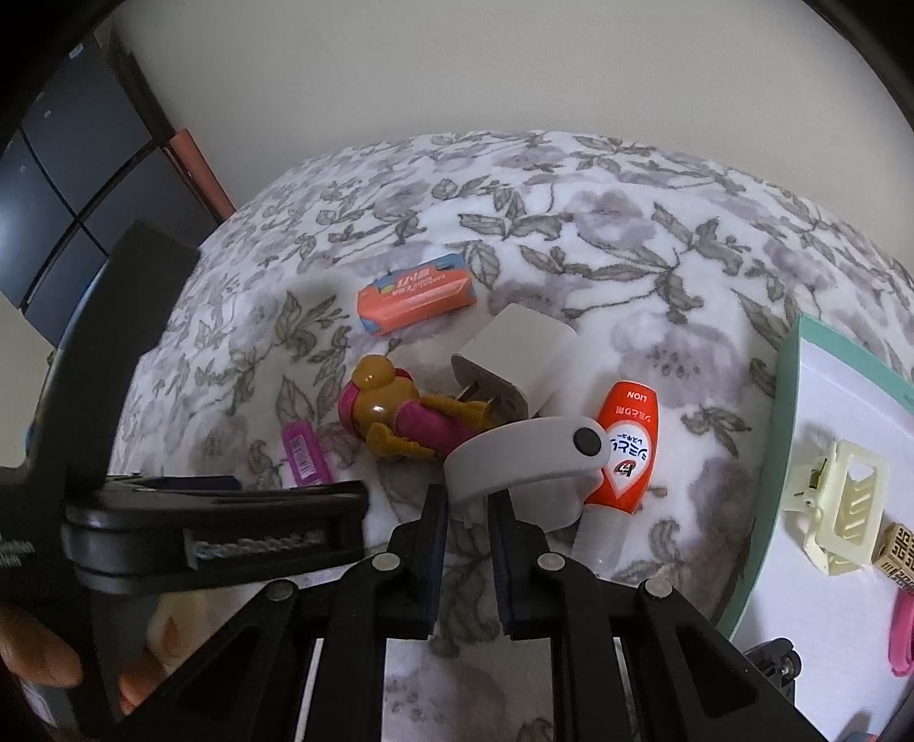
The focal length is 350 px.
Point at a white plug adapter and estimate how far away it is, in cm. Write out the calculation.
Position in the image: (512, 364)
Edges: (473, 338), (557, 387)
Apparent span = sqrt((557 - 473)**2 + (387 - 338)**2) = 97 px
True span ~ 4.2 cm
Distance = focal length * true span / apparent span = 350 * 4.2 / 97 = 15.2 cm
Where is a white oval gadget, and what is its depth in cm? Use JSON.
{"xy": [537, 449], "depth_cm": 10.3}
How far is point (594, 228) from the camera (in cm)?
20.8
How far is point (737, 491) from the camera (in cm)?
11.3
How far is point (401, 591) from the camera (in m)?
0.07
